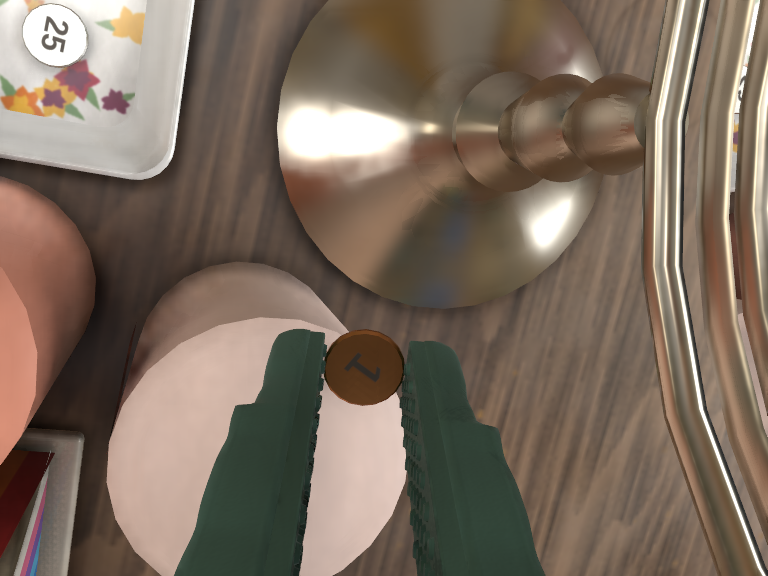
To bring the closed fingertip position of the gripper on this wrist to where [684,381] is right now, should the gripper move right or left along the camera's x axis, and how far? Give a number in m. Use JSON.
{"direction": "right", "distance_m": 0.076}

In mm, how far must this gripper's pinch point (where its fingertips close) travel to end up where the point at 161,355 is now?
71

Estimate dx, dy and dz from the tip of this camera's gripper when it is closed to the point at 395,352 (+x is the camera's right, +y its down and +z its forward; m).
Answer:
(0.007, -0.004, -0.003)

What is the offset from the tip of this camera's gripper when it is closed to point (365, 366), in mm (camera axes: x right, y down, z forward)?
(0, -1, -2)

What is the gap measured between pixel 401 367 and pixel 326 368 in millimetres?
17

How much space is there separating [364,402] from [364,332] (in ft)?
0.057

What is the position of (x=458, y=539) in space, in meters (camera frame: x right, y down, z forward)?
(0.010, 0.035, 0.099)

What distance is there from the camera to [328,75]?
296 mm

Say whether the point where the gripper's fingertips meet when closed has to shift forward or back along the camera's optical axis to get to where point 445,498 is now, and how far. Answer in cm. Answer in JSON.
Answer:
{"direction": "back", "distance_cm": 5.9}

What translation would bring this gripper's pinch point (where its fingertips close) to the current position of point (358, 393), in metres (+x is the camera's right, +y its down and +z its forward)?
(-0.001, 0.006, 0.000)

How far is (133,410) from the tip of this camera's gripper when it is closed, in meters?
0.075

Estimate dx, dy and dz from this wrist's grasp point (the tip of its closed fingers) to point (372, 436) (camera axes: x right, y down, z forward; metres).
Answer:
(0.001, 0.026, 0.051)

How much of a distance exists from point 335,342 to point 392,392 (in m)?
0.018

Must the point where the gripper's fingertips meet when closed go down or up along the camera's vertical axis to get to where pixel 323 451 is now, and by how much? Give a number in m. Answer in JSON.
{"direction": "down", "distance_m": 0.030}

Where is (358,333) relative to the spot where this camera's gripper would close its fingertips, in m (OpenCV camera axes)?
(-0.001, -0.008, -0.005)

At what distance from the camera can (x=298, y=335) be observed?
0.158m

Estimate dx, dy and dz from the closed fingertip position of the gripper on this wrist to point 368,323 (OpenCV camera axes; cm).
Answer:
(-0.3, -0.2, 17.3)

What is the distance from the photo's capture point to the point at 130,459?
0.200 meters

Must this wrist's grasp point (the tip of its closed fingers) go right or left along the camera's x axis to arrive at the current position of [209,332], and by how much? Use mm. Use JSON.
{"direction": "left", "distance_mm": 45}

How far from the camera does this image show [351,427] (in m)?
0.216
